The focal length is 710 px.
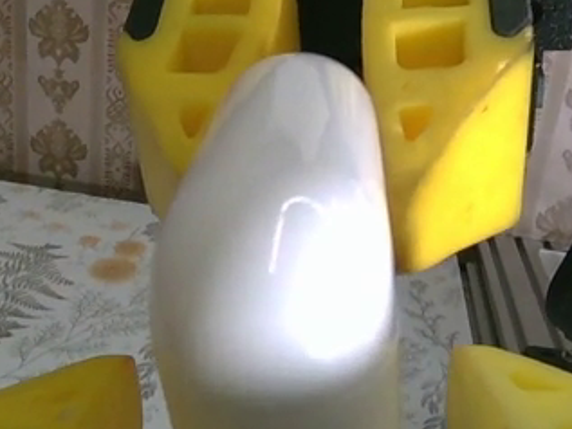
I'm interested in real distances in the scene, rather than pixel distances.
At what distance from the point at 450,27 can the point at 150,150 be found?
0.049 m

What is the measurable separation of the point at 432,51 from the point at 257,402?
0.202ft

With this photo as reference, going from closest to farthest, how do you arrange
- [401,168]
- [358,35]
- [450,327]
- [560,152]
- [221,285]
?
[221,285] → [401,168] → [358,35] → [450,327] → [560,152]

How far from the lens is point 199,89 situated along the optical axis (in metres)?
0.104

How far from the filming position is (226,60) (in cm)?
11.3

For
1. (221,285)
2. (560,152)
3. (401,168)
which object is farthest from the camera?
(560,152)

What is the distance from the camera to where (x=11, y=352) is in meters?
0.505

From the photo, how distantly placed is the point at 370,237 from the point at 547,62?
672 millimetres

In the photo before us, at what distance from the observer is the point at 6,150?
801 mm

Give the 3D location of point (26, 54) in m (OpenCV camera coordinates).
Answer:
(-0.284, -0.174, 0.748)

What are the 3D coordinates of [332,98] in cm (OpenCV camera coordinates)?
(0.6, -1.4, 8.2)

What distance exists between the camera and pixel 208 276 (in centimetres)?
7.1

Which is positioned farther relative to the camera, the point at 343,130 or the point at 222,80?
the point at 222,80

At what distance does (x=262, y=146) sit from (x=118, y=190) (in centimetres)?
74.7

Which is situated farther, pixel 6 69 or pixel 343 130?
pixel 6 69

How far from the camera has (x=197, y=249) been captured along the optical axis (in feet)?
0.236

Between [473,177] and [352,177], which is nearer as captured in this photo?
[352,177]

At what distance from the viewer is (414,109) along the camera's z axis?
97 millimetres

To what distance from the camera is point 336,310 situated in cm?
7.2

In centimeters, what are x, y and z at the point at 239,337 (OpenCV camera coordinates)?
(-0.5, 1.2, 7.0)

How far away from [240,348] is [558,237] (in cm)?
74.3

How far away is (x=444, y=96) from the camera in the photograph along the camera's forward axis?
0.316ft
